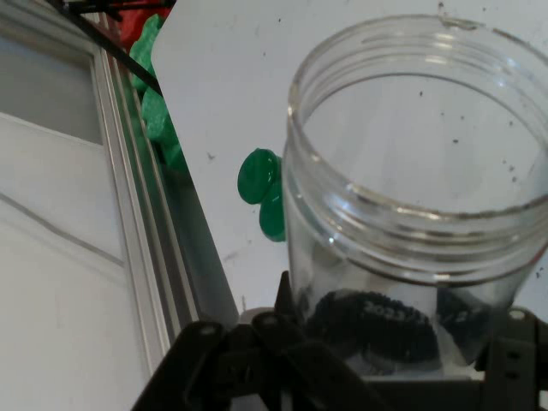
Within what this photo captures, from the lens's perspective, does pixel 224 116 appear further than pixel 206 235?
No

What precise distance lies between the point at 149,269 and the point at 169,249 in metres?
0.04

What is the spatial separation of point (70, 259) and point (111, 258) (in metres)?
0.05

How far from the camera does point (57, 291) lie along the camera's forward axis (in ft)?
2.06

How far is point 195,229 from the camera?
86.6 cm

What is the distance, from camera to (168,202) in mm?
755

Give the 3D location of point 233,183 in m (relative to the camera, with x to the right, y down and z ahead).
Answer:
(-0.041, -0.022, 0.525)

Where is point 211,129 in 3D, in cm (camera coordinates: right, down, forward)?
(-7.0, -8.5, 58.2)

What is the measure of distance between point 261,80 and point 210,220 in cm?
15.3

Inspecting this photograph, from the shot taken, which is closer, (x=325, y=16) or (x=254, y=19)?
(x=325, y=16)

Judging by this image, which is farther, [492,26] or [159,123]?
[159,123]

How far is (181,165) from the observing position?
2.803 feet

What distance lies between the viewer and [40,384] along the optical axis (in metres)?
0.53

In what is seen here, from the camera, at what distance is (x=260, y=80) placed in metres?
0.53

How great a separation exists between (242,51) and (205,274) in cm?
35.4

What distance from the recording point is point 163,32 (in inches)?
29.13

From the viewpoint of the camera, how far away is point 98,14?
1.08m

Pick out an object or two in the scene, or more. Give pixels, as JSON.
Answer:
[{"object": "jar", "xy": [411, 197]}]
